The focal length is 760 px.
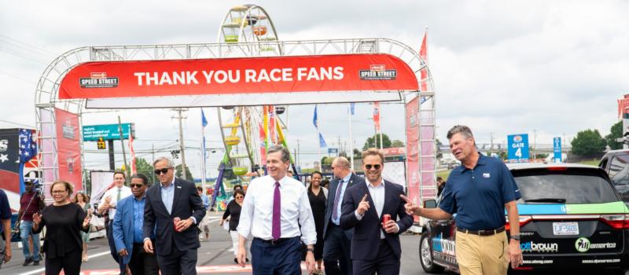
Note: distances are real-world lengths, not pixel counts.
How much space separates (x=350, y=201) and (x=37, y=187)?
13437 mm

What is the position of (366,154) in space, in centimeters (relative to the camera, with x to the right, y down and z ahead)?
(46, 15, 677)

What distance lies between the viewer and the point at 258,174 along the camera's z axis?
33.4 meters

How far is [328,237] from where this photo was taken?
9.23m

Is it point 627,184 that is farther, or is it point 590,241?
point 627,184

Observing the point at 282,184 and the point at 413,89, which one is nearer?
the point at 282,184

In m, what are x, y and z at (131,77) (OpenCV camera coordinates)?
(-4.83, -1.59, 20.12)

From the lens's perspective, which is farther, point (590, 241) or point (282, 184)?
point (590, 241)

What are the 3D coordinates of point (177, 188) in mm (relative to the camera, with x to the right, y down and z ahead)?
(-1449, 535, 8047)

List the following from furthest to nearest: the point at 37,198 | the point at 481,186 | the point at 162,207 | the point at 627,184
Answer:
1. the point at 37,198
2. the point at 627,184
3. the point at 162,207
4. the point at 481,186

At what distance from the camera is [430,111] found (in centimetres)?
2023

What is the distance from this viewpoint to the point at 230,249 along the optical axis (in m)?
18.5

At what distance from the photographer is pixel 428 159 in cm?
2039

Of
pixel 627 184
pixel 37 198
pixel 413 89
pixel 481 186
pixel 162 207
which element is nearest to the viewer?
pixel 481 186

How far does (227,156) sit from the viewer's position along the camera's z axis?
58.3 meters

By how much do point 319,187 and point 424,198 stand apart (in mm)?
9603

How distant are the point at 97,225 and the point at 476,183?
18195mm

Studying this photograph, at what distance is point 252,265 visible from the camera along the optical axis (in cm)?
660

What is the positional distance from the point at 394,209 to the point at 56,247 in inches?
153

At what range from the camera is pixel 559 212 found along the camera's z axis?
8164 millimetres

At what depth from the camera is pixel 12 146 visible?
86.8 feet

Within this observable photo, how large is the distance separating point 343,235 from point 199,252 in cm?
952

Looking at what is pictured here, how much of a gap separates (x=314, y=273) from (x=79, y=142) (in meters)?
15.8
